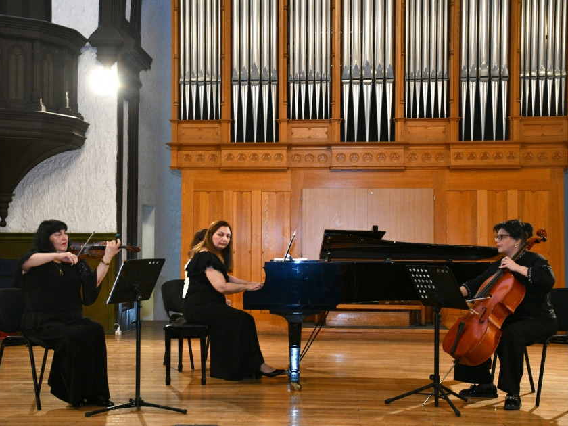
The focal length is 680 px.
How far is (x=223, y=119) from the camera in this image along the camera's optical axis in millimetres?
8636

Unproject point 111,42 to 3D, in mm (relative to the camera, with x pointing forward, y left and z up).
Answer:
(7958, 2036, 2004)

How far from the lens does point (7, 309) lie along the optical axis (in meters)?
4.59

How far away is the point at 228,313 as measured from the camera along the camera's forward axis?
206 inches

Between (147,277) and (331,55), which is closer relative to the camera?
(147,277)

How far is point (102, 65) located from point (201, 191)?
1.95 m

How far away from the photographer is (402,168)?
8.53 metres

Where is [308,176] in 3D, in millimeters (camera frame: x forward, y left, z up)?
(8666, -316, 472)

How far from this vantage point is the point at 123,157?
8325mm

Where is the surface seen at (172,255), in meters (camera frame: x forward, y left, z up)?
(9.78, 1.61, -0.61)

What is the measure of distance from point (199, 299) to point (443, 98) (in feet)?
15.5

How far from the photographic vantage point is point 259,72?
341 inches

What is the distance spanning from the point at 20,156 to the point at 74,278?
3649mm

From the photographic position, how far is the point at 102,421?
4.17 m

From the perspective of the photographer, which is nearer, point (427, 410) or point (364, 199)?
point (427, 410)

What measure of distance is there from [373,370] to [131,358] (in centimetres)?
228

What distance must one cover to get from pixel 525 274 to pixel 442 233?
4.07 meters

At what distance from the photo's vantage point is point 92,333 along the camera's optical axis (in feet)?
14.7

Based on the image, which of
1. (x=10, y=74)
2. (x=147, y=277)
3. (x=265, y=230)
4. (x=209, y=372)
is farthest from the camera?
(x=265, y=230)

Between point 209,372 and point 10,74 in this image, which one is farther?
point 10,74

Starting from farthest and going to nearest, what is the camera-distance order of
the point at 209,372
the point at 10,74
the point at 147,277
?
1. the point at 10,74
2. the point at 209,372
3. the point at 147,277

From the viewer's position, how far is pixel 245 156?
861cm

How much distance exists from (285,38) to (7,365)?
506 centimetres
